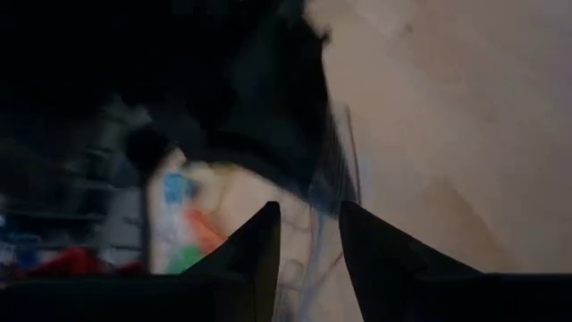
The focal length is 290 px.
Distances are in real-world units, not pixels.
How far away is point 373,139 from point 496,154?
0.108m

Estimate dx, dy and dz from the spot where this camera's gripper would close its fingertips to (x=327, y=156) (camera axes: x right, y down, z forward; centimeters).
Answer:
(0.7, -2.2, 1.3)

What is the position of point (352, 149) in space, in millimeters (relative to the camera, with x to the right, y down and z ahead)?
(70, -15, 313)

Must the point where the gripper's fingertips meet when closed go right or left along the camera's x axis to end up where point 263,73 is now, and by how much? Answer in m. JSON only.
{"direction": "left", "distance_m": 0.019}

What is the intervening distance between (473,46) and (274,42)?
0.757 ft

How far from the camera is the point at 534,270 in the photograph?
7.37 inches

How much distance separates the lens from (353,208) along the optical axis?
0.098 meters

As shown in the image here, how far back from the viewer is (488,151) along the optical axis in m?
0.222

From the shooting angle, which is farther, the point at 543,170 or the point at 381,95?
the point at 381,95

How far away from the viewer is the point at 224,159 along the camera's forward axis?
0.115 m

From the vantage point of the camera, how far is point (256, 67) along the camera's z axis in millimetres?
97

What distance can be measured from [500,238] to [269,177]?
185 mm

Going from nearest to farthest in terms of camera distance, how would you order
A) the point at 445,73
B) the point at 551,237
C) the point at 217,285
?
1. the point at 217,285
2. the point at 551,237
3. the point at 445,73

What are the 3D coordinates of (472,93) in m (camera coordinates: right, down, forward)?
(0.154, -0.059, 0.240)

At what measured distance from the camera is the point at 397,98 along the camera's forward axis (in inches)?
11.35

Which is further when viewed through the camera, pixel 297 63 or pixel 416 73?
pixel 416 73

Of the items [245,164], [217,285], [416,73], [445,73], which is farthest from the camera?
[416,73]

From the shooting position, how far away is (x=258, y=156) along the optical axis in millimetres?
114

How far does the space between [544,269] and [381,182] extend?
13.1 cm

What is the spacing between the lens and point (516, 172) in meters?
0.206

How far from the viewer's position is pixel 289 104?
10.4cm

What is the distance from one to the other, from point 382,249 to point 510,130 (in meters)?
0.208

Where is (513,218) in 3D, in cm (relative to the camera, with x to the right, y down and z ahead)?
(15.8, 3.9, 20.1)

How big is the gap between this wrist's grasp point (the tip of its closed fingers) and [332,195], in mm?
22

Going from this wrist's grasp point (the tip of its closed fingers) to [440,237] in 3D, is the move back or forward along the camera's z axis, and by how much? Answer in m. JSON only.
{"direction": "forward", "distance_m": 0.122}

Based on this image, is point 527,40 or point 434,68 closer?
point 527,40

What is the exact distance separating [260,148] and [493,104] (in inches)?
8.33
